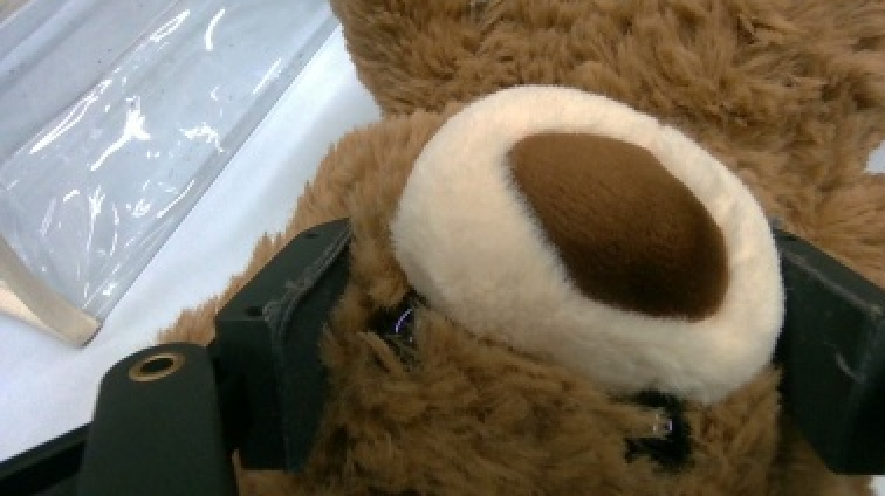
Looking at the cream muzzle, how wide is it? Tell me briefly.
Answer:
Somewhere near 0.062m.
